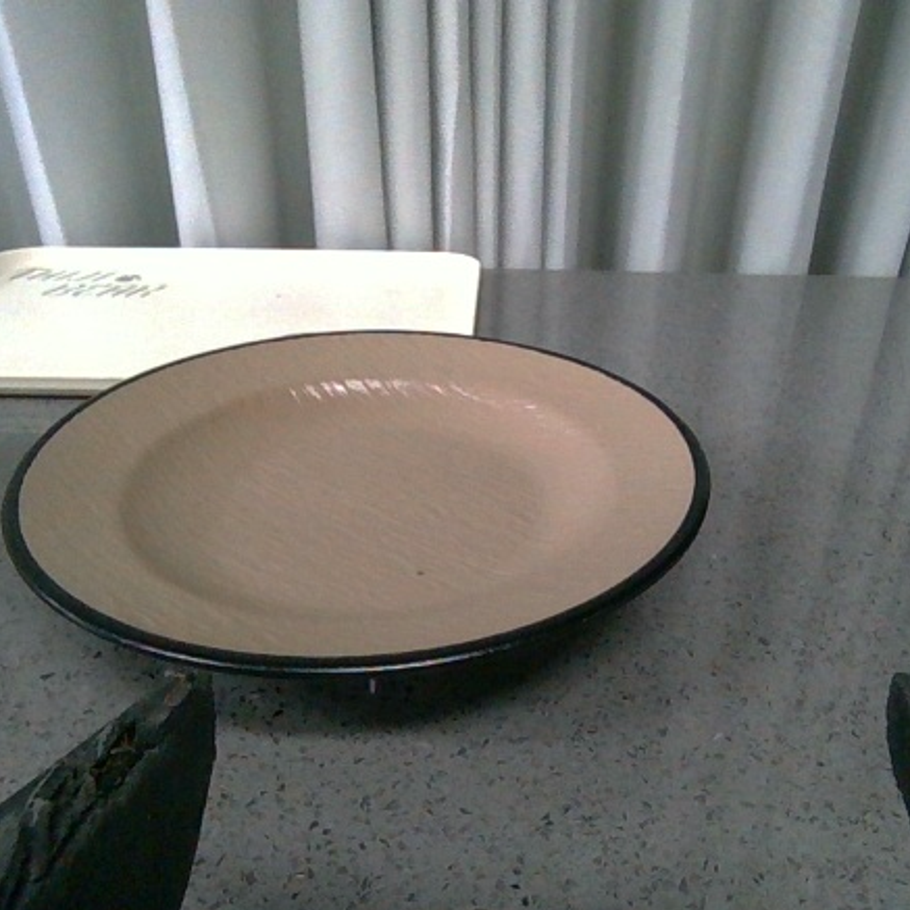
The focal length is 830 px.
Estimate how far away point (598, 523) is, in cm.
27.2
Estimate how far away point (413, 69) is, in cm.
60.6
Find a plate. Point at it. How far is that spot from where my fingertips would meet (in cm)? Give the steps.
Where the fingertips would meet: at (530, 696), depth ≈ 10.0 cm
Plate: at (323, 500), depth ≈ 31.2 cm
Ahead = object depth − fingertip depth = 31.2 − 10.0 = 21.2 cm
Right of the fingertips ≈ -6.1 cm
Down from the fingertips ≈ -2.6 cm
Total distance = √(ahead² + right² + down²) = √(21.2² + (-6.1)² + (-2.6)²) = 22.2 cm
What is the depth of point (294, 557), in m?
0.285
